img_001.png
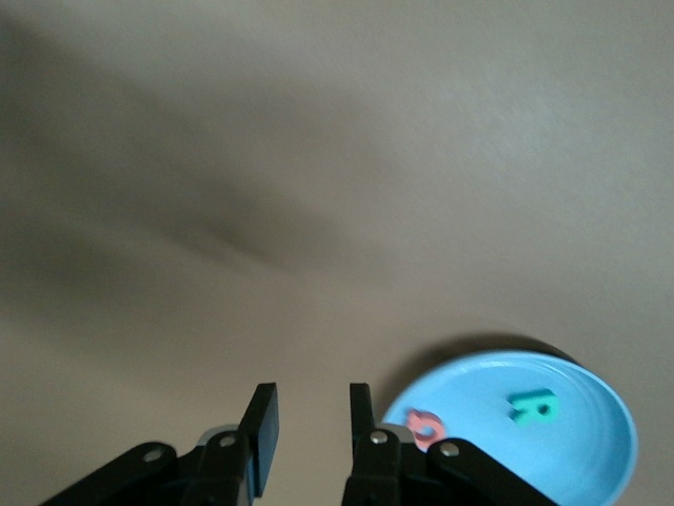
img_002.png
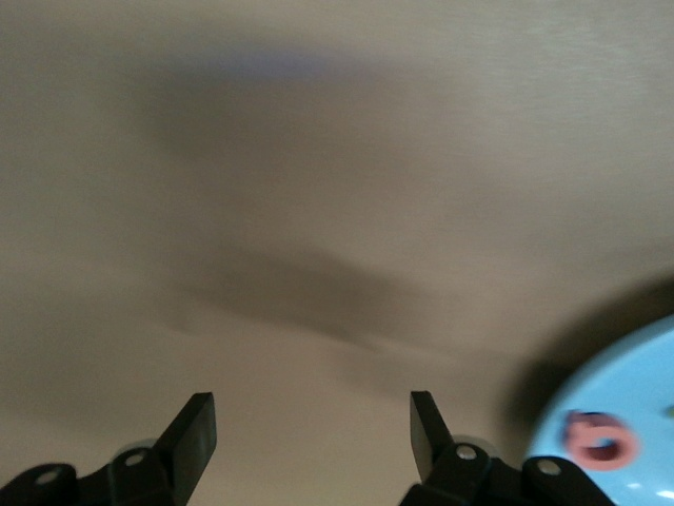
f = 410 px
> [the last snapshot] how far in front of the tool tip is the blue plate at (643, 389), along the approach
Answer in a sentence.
The forward distance from the fingertips along the gripper's pointing direction to the blue plate at (643, 389) is 0.025 m.
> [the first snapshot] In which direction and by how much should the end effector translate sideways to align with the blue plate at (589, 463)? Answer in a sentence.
To line the gripper up with the blue plate at (589, 463), it needs to move 0.218 m right.
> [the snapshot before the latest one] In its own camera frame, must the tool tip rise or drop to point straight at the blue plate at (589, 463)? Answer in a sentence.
Going by the hand-eye camera, the hand must shift toward the blue plate at (589, 463) down.
